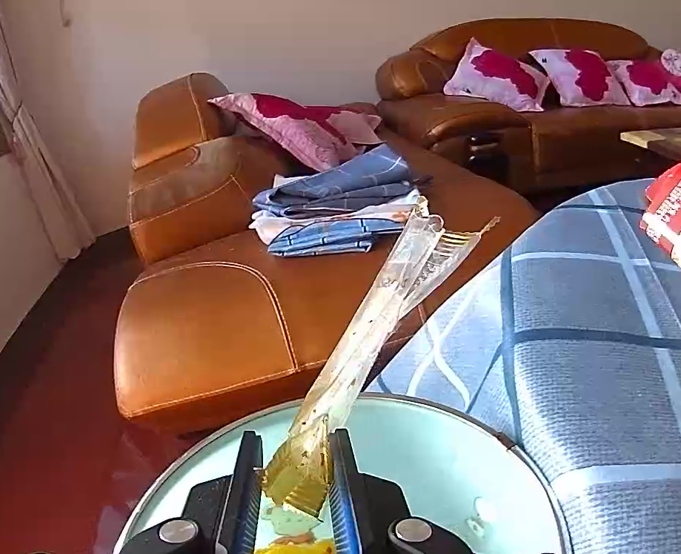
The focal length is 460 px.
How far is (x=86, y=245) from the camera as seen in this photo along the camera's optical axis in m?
2.375

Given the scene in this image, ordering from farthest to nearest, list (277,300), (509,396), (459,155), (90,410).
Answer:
(459,155)
(90,410)
(277,300)
(509,396)

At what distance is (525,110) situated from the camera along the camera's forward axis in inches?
74.75

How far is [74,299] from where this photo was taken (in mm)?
2067

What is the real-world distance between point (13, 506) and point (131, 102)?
2130 millimetres

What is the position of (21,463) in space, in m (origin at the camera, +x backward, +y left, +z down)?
(-1.074, 0.984, 0.557)

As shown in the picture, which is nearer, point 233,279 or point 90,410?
point 233,279

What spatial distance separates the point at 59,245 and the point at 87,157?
539 mm

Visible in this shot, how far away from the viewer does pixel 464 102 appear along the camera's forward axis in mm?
1892

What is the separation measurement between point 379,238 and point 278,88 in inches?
72.04

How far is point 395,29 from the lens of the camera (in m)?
2.386

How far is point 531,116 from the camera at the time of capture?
5.965 ft

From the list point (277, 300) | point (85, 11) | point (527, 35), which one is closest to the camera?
point (277, 300)

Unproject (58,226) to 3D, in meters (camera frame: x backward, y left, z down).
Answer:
(-2.171, 1.536, -0.320)

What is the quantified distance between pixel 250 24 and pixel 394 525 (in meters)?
2.649

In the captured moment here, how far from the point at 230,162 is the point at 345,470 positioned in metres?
1.191

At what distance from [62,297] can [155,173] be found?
1.346 metres

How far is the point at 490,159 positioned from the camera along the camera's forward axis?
1.804m

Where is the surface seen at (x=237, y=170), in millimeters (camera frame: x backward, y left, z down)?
(-1195, 272, -293)

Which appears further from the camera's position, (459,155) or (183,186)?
(459,155)

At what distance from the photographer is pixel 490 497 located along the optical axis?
0.750 feet

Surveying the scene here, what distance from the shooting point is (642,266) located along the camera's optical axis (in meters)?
0.311
